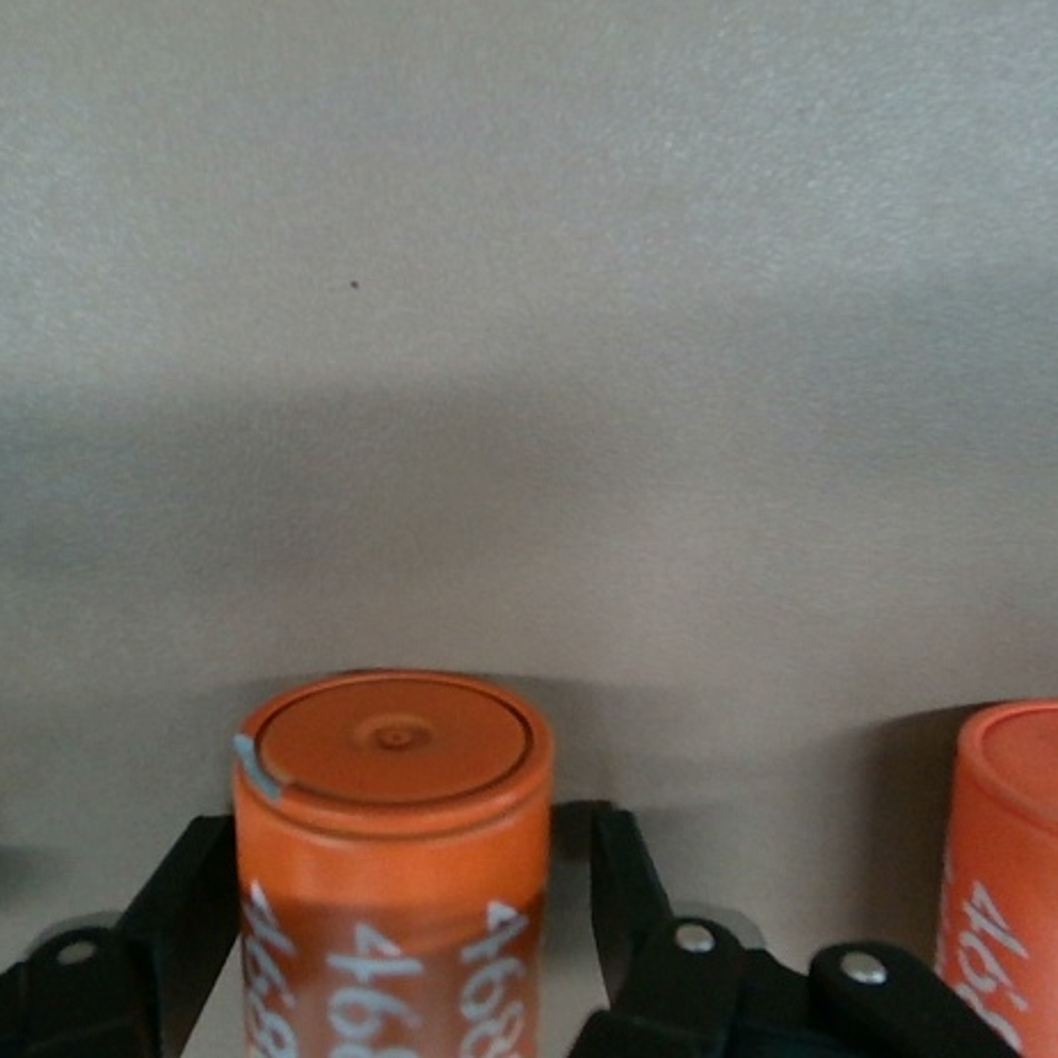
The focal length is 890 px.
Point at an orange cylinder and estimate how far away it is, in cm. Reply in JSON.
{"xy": [396, 844], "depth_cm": 11.0}
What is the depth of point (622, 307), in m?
0.133
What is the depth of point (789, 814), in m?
0.152
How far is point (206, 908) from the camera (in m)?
0.139
